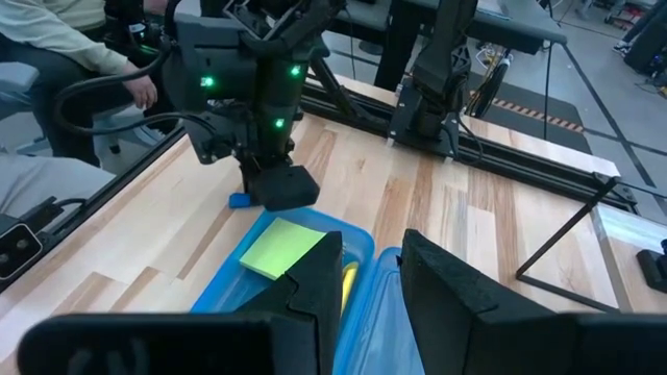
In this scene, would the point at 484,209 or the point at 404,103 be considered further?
the point at 404,103

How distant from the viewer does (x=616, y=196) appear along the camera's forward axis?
2.010ft

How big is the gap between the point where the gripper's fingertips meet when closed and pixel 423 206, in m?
0.435

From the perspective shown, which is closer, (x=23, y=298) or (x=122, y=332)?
(x=122, y=332)

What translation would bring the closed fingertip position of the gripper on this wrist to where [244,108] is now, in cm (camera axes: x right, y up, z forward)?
(-10.6, 10.1, 23.7)

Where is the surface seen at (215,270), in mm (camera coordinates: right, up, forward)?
(-138, -92, 378)

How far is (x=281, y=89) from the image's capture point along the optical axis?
0.332m

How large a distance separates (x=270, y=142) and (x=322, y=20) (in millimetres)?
140

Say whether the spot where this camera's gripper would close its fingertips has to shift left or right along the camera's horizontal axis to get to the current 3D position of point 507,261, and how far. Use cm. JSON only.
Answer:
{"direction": "right", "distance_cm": 23.0}

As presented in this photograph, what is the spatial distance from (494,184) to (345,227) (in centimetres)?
32.2

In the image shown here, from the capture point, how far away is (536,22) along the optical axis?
2.893ft

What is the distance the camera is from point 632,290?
0.280m

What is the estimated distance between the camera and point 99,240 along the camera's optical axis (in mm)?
377

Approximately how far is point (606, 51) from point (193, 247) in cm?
583.3

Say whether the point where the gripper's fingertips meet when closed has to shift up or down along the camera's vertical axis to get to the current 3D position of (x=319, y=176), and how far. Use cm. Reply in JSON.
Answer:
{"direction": "up", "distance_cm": 3.8}

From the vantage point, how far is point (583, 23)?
186.36 inches

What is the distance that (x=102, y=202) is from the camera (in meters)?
0.414

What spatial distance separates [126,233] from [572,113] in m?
3.390

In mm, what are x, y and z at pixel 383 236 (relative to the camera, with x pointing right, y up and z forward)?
(63, -66, 464)

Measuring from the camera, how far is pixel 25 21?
2.536ft

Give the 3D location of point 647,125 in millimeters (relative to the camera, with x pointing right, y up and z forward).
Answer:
(2708, 553, 2906)

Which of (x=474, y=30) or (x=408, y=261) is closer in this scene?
(x=408, y=261)

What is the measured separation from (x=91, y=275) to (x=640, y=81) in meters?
5.206

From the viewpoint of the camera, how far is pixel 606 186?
352mm

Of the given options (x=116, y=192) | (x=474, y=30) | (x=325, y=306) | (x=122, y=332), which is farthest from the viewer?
(x=474, y=30)

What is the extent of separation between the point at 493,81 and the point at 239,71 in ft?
4.505

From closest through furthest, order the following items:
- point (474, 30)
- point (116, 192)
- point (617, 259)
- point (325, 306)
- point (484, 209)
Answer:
point (325, 306) < point (617, 259) < point (116, 192) < point (484, 209) < point (474, 30)
